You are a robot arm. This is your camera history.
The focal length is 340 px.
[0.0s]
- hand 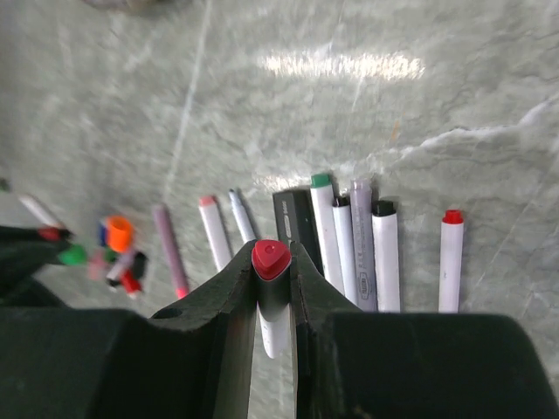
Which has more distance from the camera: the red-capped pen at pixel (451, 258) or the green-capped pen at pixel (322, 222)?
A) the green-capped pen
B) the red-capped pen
A
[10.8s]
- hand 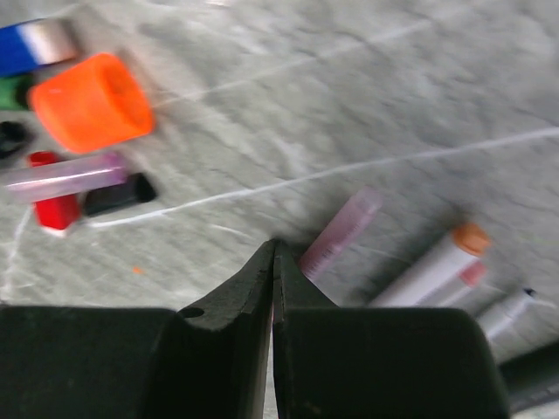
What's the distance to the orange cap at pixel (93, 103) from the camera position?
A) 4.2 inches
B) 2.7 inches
A
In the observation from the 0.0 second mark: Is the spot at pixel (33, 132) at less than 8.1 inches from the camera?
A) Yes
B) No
B
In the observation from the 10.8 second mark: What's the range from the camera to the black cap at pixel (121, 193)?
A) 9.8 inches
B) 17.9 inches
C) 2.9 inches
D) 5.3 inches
D
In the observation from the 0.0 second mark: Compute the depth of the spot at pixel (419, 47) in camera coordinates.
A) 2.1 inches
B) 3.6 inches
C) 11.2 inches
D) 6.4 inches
D
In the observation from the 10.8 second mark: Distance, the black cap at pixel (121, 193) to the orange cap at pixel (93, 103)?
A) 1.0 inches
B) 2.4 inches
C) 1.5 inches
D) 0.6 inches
C
